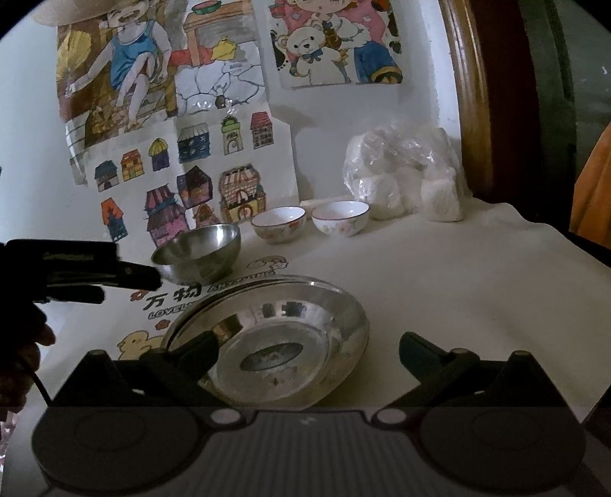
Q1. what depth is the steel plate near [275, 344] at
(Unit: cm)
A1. 23 cm.

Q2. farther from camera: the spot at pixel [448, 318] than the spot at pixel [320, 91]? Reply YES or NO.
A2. NO.

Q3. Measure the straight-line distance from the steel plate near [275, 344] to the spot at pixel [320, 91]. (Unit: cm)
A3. 43 cm.

